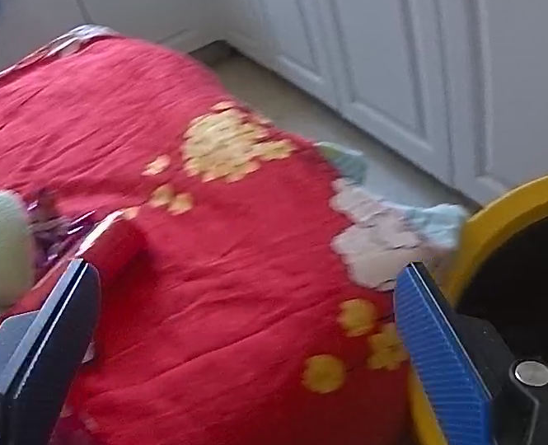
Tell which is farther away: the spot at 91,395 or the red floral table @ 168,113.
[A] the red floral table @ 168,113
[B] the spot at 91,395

A

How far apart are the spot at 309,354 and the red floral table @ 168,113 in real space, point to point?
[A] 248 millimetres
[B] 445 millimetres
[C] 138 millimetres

A

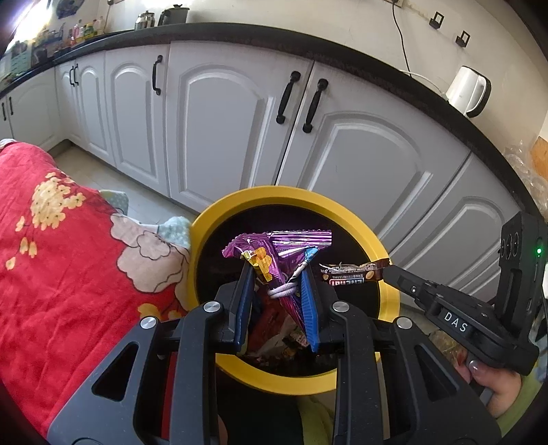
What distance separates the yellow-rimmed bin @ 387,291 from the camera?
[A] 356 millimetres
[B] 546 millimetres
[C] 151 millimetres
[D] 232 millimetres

D

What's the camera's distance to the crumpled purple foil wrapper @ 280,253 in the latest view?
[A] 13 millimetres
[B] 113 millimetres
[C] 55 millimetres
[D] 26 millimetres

B

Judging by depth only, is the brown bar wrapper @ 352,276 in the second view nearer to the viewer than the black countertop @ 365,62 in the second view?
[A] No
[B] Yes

B

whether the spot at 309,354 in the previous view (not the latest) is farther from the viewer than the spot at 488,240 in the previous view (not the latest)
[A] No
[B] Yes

A

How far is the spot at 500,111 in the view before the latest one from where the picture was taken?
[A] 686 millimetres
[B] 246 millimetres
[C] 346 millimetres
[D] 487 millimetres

A

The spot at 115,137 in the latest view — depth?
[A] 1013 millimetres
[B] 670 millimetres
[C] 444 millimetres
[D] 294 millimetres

B

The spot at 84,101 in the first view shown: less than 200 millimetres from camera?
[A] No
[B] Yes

A

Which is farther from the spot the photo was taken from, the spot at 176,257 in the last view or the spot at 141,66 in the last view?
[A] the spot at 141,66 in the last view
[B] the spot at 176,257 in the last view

A

